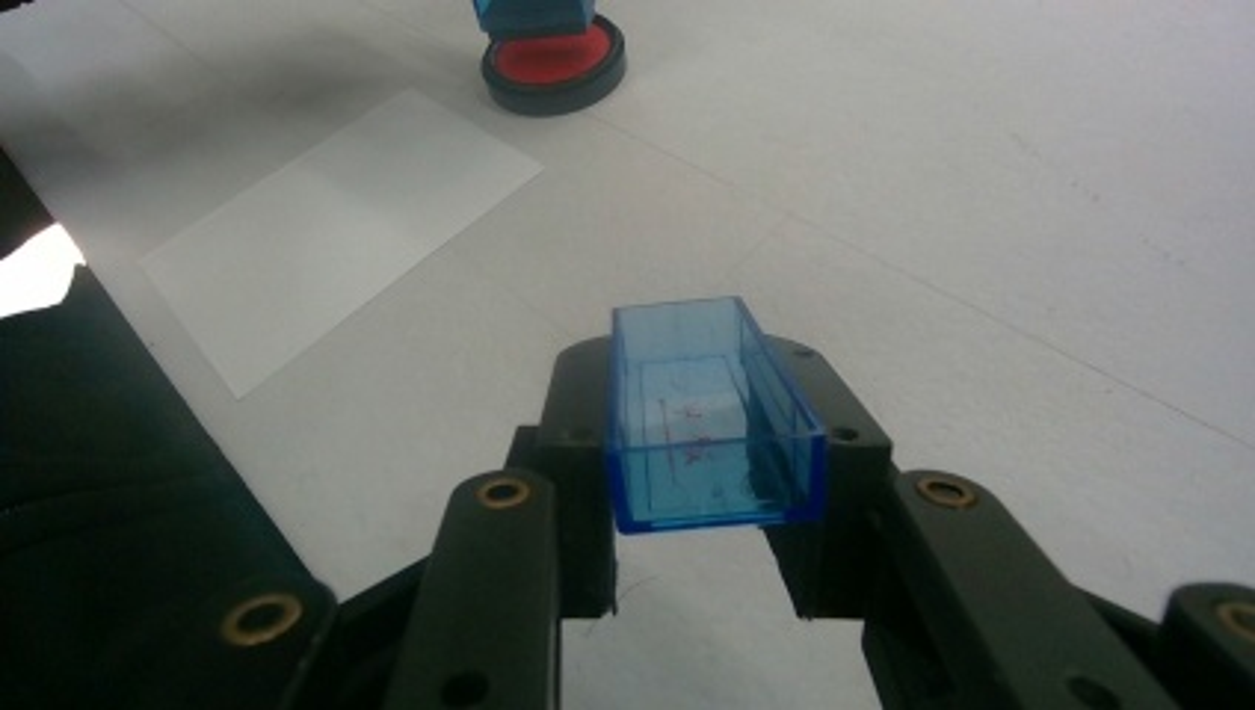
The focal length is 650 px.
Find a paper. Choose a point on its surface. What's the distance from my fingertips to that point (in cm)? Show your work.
Where the fingertips would meet: pixel (677, 391), depth ~ 11.2 cm
Paper: pixel (341, 229), depth ~ 27.0 cm
Ahead = object depth - fingertip depth = 27.0 - 11.2 = 15.8 cm
Right of the fingertips ~ -12.8 cm
Down from the fingertips ~ -5.9 cm
Distance = sqrt(ahead**2 + right**2 + down**2) = sqrt(15.8**2 + (-12.8)**2 + (-5.9)**2) = 21.2 cm
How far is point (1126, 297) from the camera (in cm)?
20.4
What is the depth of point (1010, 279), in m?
0.214
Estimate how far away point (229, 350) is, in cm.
24.0
